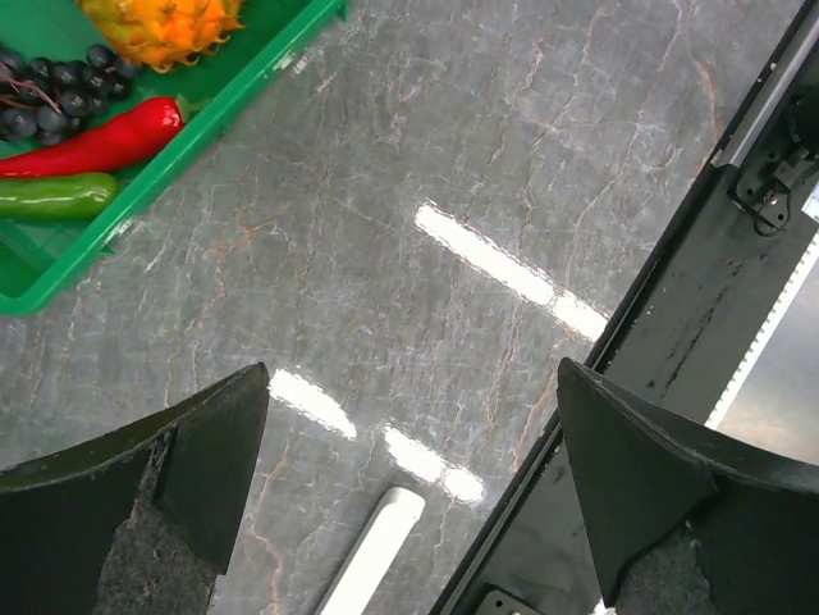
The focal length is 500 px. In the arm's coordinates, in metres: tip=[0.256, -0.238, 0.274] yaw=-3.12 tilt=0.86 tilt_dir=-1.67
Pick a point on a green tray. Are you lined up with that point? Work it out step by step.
Green tray: at (60, 262)
Spot straight below the gripper: (371, 325)
Offset right in the picture ≈ -0.199 m
Offset up in the picture ≈ 0.047 m
Picture right, in the arm's axes = (cos(yaw), sin(yaw)) = (cos(-3.12), sin(-3.12)) = (-1.000, -0.022)
Picture up, in the arm's axes = (-sin(yaw), cos(yaw)) = (0.022, -1.000)
Move = offset right · picture right + offset up · picture up = -0.199 · (-1.000, -0.022) + 0.047 · (0.022, -1.000) = (0.200, -0.043) m
Goal = tip + move = (0.256, -0.238) + (0.200, -0.043) = (0.456, -0.281) m
Distance to move = √(0.200² + (-0.043)²) = 0.205 m
Lined up (within 0.02 m)? 0.205 ≥ 0.02, so no
